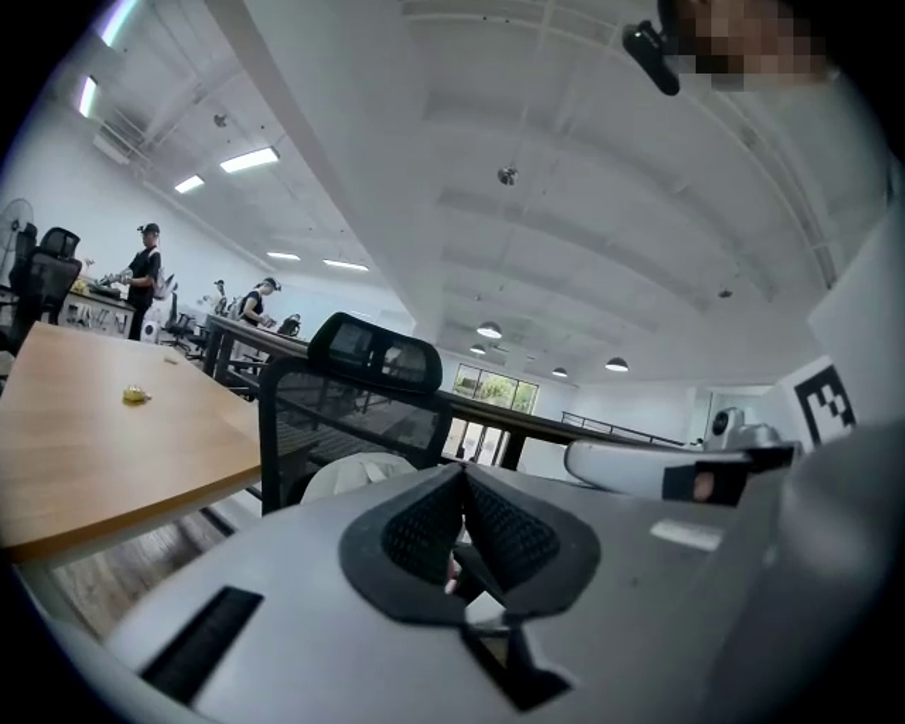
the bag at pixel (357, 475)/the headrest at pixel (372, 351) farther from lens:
headrest
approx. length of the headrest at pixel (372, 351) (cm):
34.7
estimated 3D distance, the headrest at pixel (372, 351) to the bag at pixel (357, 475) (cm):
32.1
